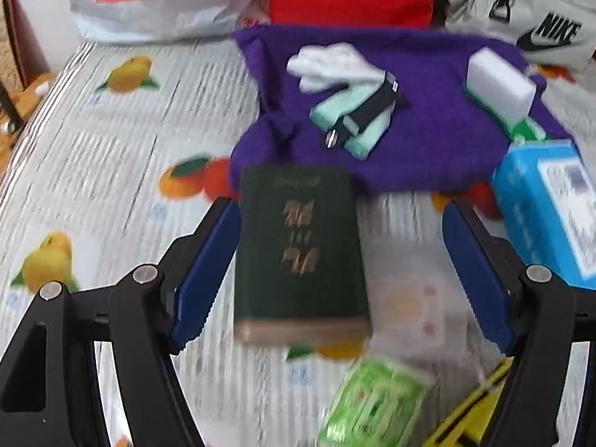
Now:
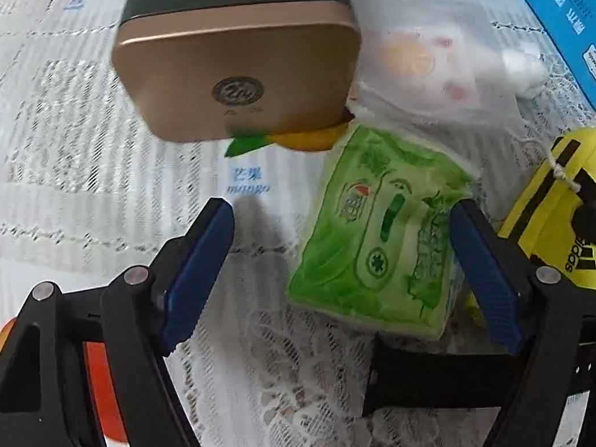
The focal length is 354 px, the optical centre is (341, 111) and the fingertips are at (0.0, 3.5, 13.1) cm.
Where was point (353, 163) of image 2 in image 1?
[360, 380]
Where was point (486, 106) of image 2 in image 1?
[446, 344]
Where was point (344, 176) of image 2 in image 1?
[353, 386]
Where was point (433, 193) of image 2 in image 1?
[401, 396]
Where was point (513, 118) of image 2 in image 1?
[462, 352]
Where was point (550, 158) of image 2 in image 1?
[481, 379]
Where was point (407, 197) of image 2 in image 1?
[387, 397]
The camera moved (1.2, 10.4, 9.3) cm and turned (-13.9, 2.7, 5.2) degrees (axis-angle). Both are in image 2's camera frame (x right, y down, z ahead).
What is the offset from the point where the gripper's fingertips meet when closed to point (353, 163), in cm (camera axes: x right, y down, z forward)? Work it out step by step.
In image 1: (360, 380)
Lens distortion: too large to triangulate
Depth by eye ~ 11.7 cm
Right of the camera = (x - centre x) * depth / focal length = (353 - 341) * 11.7 / 354 = 0.4 cm
Down from the camera = (y - centre y) * depth / focal length = (163 - 111) * 11.7 / 354 = 1.7 cm
From the fingertips = (right, down, depth) - fingertips = (0.4, 1.7, 11.7) - (0.0, 3.5, 13.1) = (0.4, -1.8, -1.4) cm
Would closing now pinch that exact spot? no
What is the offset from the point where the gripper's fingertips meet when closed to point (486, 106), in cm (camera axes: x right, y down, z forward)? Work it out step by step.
In image 1: (446, 344)
Lens distortion: too large to triangulate
Depth by eye ~ 14.7 cm
Right of the camera ~ 6.4 cm
Down from the camera ~ -0.3 cm
From the fingertips = (right, down, depth) - fingertips = (6.4, -0.3, 14.7) - (0.0, 3.5, 13.1) = (6.4, -3.8, 1.6) cm
Would closing now pinch that exact spot? no
